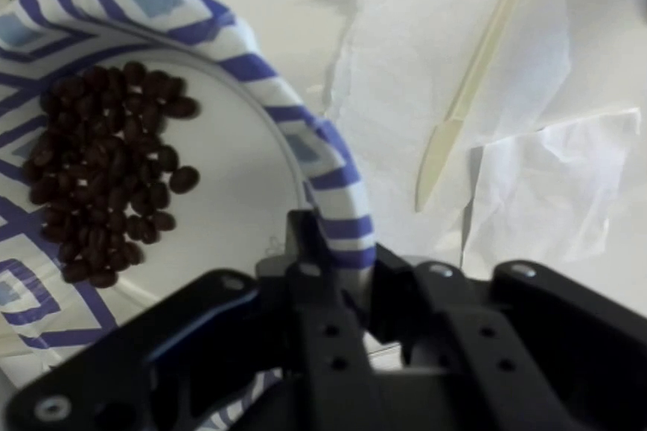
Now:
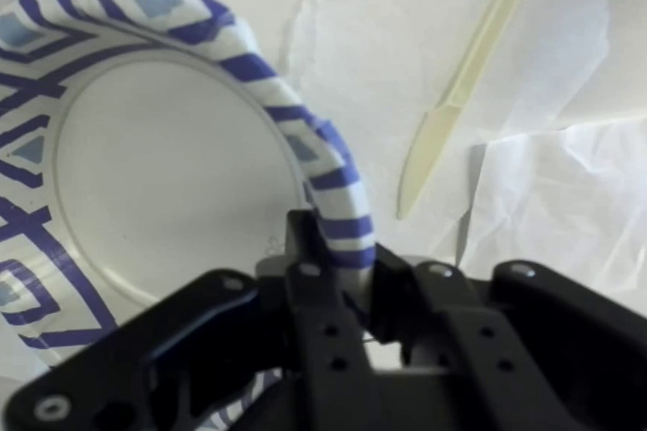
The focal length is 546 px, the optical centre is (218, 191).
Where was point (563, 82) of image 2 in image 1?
[539, 94]
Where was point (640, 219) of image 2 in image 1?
[604, 195]
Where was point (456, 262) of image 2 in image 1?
[461, 245]
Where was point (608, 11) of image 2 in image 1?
[569, 37]
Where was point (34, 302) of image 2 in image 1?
moved
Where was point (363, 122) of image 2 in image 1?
[388, 138]
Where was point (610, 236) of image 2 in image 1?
[581, 211]
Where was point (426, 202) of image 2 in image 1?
[438, 196]
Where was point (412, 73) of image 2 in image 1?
[424, 97]
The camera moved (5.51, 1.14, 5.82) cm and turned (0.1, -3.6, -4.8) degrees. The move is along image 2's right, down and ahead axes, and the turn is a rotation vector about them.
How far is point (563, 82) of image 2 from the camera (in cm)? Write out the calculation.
Same point in image 1: (539, 94)
Lens distortion: small
Corrected for the turn = (539, 94) rotated by (-0.1, 3.6, 4.8) degrees = (594, 121)
Parallax in y = 121 - 82 = 39 px
Pixels from centre = 121 - 191 = -70 px
Depth = (focal length * move down - pixels from centre * move ahead) / parallax = (546 * 1.14 - (-70) * 5.82) / 39 = (622.44 - (-407.4)) / 39 = 1029.84 / 39 = 26.4 cm
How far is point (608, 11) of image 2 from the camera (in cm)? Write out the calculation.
Same point in image 1: (569, 37)
Lens distortion: small
Corrected for the turn = (569, 37) rotated by (-0.1, 3.6, 4.8) degrees = (632, 64)
Parallax in y = 64 - 11 = 53 px
Pixels from centre = 64 - 191 = -127 px
Depth = (focal length * move down - pixels from centre * move ahead) / parallax = (546 * 1.14 - (-127) * 5.82) / 53 = (622.44 - (-739.14)) / 53 = 1361.58 / 53 = 25.7 cm
